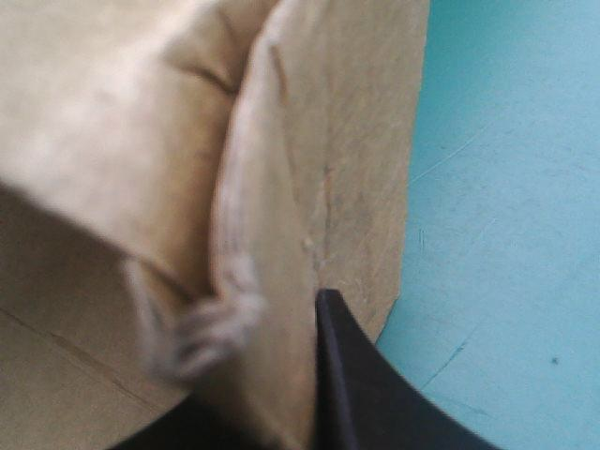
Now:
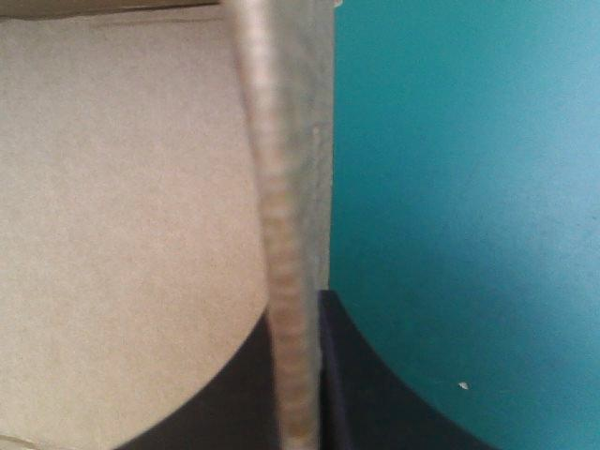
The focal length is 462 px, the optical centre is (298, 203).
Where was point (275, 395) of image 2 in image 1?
on the gripper
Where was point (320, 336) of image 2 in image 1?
on the gripper
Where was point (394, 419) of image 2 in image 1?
on the gripper
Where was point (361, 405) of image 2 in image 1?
on the gripper
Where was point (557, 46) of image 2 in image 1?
out of view
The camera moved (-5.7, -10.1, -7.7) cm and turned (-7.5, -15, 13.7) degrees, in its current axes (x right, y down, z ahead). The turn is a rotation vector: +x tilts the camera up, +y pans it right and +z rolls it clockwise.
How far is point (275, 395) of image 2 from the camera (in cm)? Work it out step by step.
Match in image 1: it moves with the camera, so can't triangulate
Depth ~ 7.4 cm
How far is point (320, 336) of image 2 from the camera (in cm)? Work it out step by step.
Match in image 1: it moves with the camera, so can't triangulate
Depth ~ 9.6 cm
